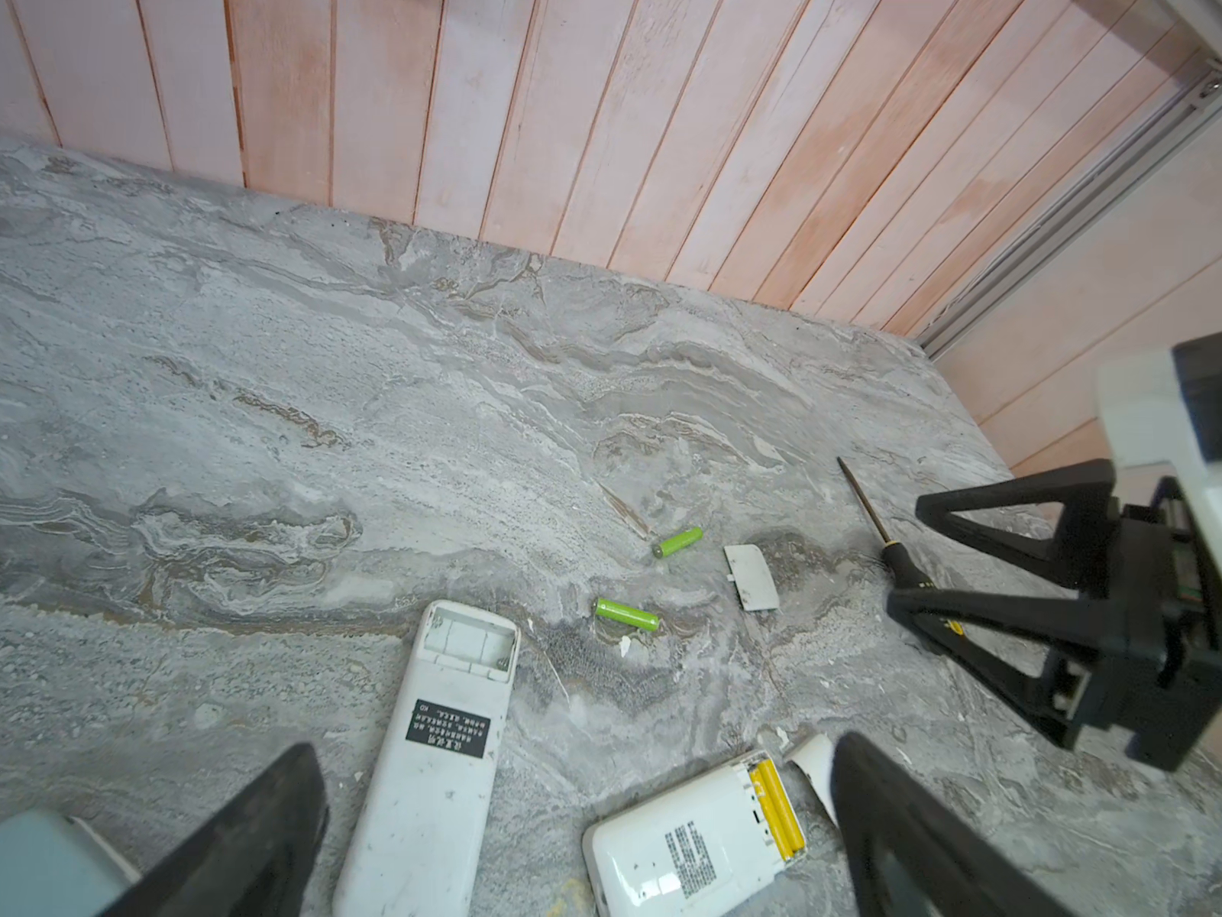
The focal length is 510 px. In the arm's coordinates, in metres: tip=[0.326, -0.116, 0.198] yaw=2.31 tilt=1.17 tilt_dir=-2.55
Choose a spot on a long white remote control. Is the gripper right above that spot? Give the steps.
Long white remote control: pixel (436, 763)
Going straight down, the gripper lands at: (431, 854)
Offset right in the image ≈ -0.004 m
Offset up in the image ≈ 0.032 m
Image right, in the arm's axes = (cos(yaw), sin(yaw)) = (cos(2.31), sin(2.31)) = (-0.674, 0.739)
Image up, in the arm's axes = (-sin(yaw), cos(yaw)) = (-0.739, -0.674)
Move = offset right × image right + offset up × image up = -0.004 × (-0.674, 0.739) + 0.032 × (-0.739, -0.674) = (-0.021, -0.025) m
New position = tip + move = (0.326, -0.116) + (-0.021, -0.025) = (0.305, -0.141) m
Length of the move = √((-0.021)² + (-0.025)²) = 0.033 m
Lined up (within 0.02 m)? 0.033 ≥ 0.02, so no
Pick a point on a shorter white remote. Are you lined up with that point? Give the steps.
Shorter white remote: pixel (690, 849)
Going straight down, the gripper lands at: (431, 854)
Offset right in the image ≈ 0.129 m
Offset up in the image ≈ 0.005 m
Image right, in the arm's axes = (cos(yaw), sin(yaw)) = (cos(2.31), sin(2.31)) = (-0.674, 0.739)
Image up, in the arm's axes = (-sin(yaw), cos(yaw)) = (-0.739, -0.674)
Move = offset right × image right + offset up × image up = 0.129 × (-0.674, 0.739) + 0.005 × (-0.739, -0.674) = (-0.091, 0.092) m
New position = tip + move = (0.326, -0.116) + (-0.091, 0.092) = (0.235, -0.024) m
Length of the move = √((-0.091)² + 0.092²) = 0.129 m
Lined up (within 0.02 m)? 0.129 ≥ 0.02, so no
